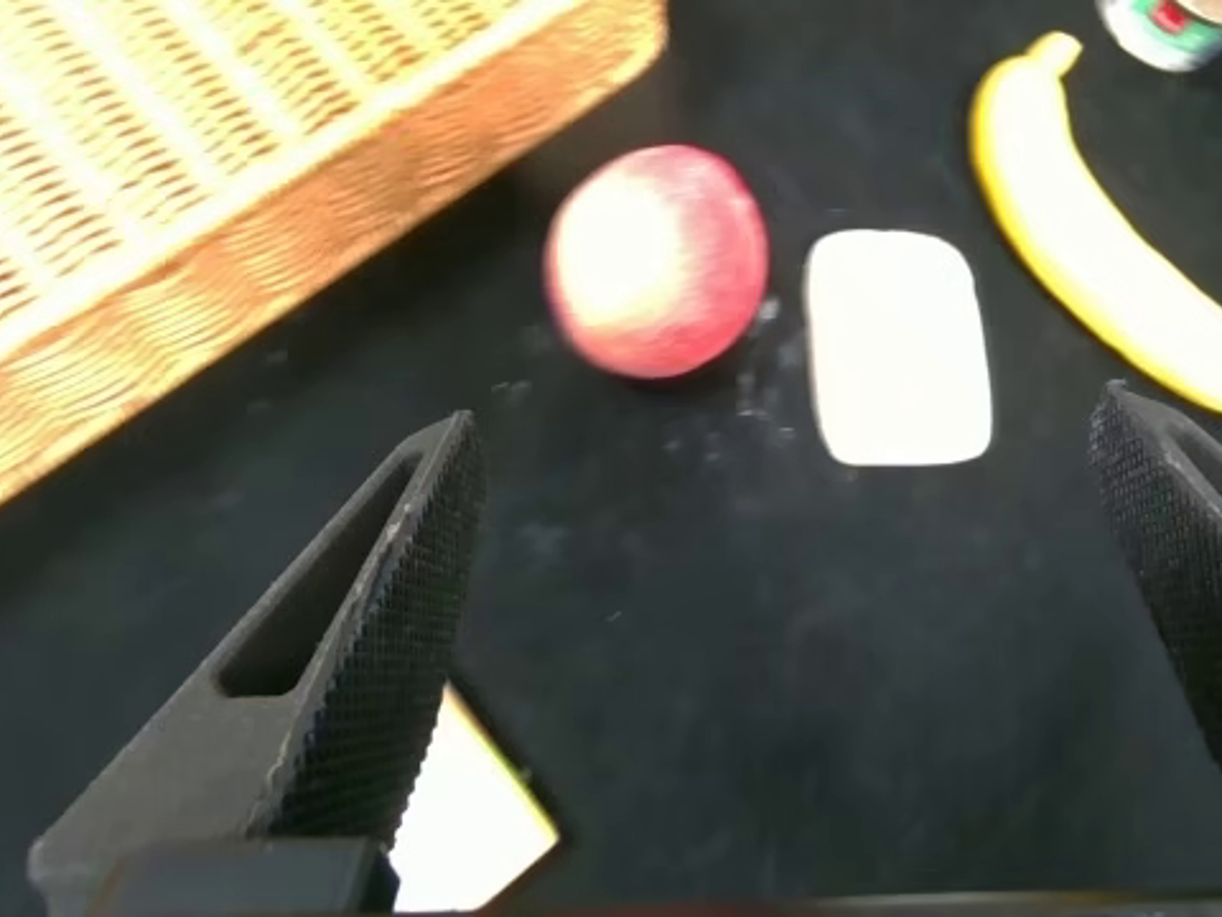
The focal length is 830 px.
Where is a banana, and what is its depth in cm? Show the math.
Position in the image: (1118, 284)
Edges: (998, 68), (1208, 405)
Size in the image = sqrt((1208 - 998)^2 + (405 - 68)^2) = 397 px
Physical size: about 15.5 cm
Distance = focal length * physical size / size in the image = 830 * 15.5 / 397 = 32.4 cm
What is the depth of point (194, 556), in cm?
25.3
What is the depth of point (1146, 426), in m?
0.107
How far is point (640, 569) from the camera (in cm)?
28.0
